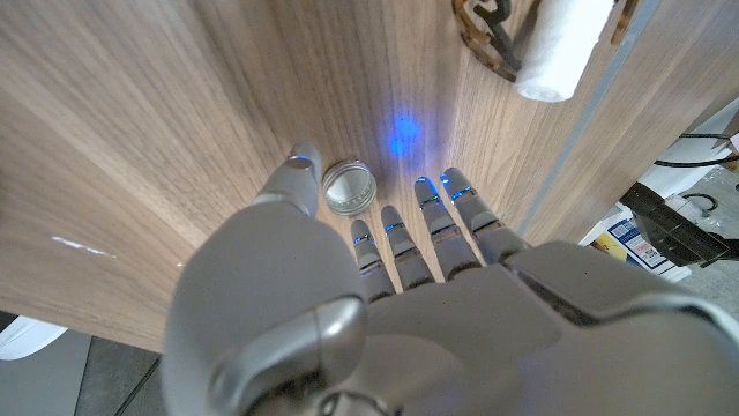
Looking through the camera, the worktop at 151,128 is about 11.7 centimeters away.
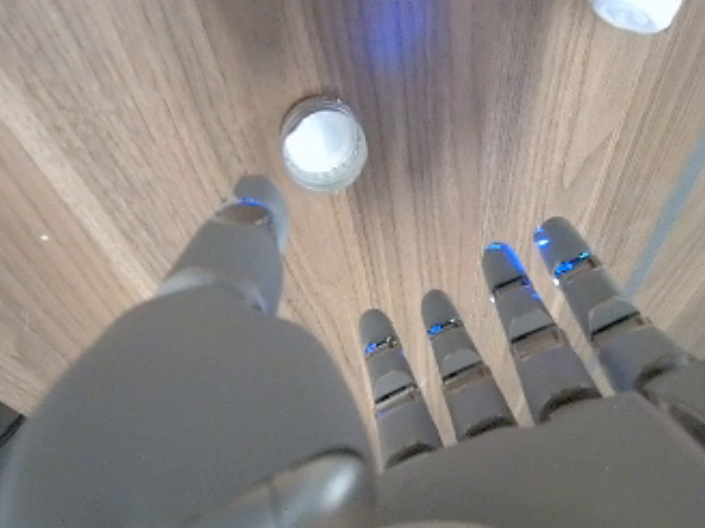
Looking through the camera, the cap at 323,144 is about 21.1 centimeters away.
